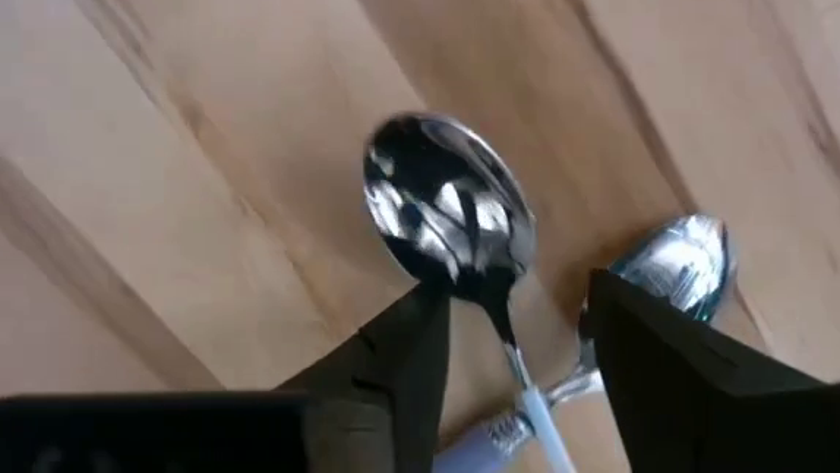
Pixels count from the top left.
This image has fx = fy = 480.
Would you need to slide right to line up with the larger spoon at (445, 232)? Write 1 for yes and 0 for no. 0
